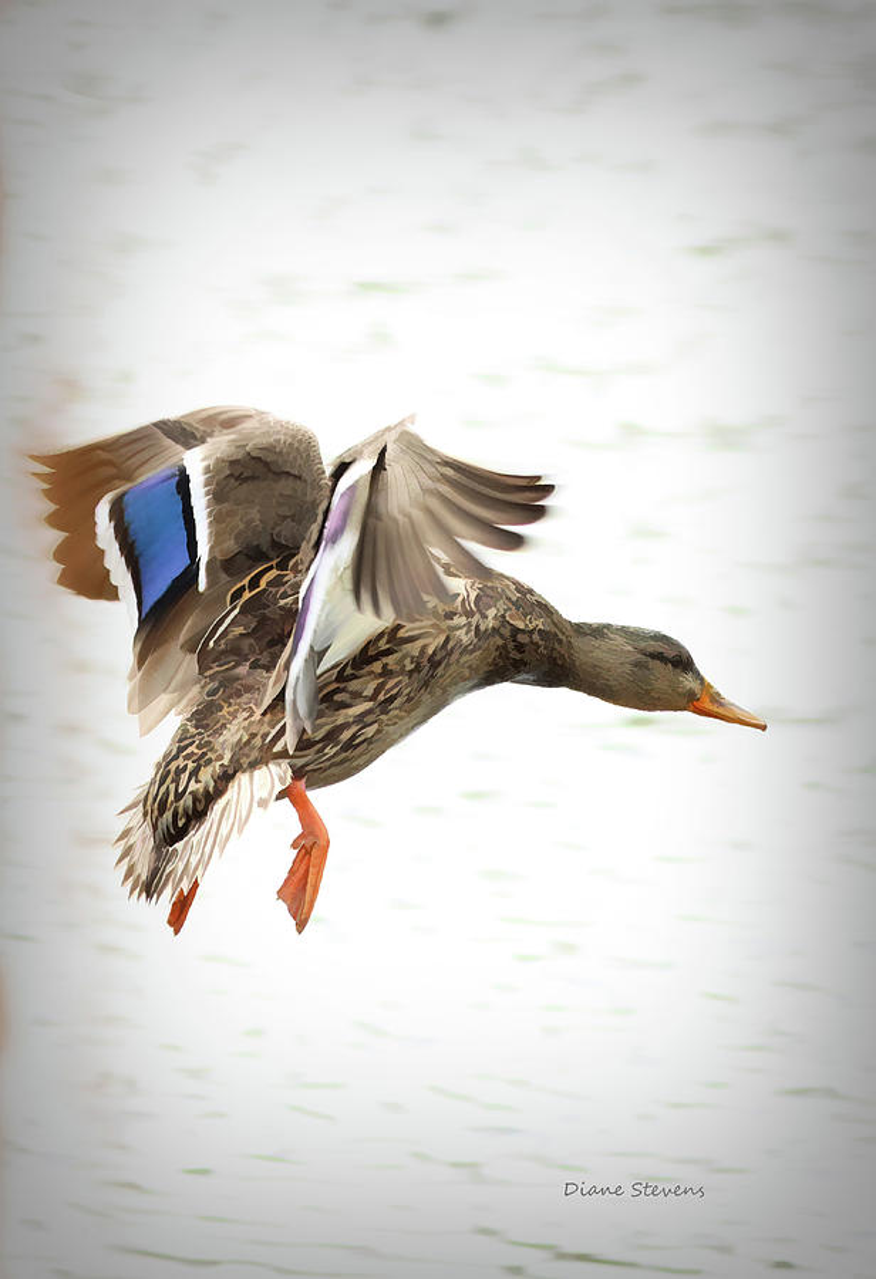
Work out how far the point at (206, 616) is from the duck @ (310, 621).
[A] 0.17 metres [B] 0.08 metres
[A] 0.17 metres
Are the camera and the duck @ (310, 621) separated by more than 1.2 metres?
[A] Yes [B] No
[A] Yes
please estimate depth for the point at (206, 616)
[A] 0.99 metres [B] 1.70 metres
[B] 1.70 metres
What's the distance between the point at (617, 971) and the point at (57, 57)?
[A] 0.13 metres [B] 0.47 metres [C] 0.89 metres [D] 0.25 metres
[C] 0.89 metres
